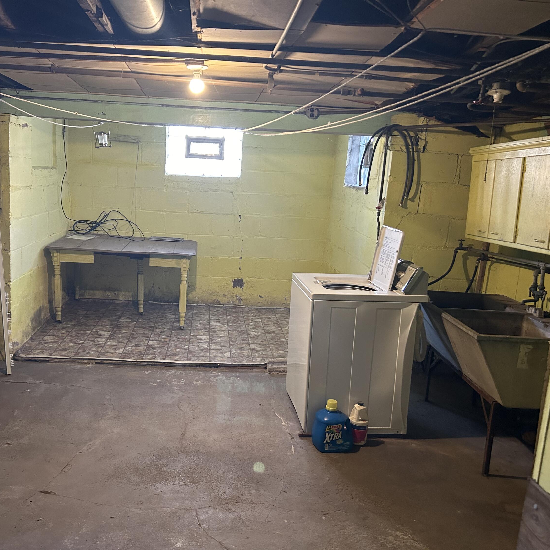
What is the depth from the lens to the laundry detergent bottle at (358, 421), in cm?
338.1
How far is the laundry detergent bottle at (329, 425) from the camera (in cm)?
329.0
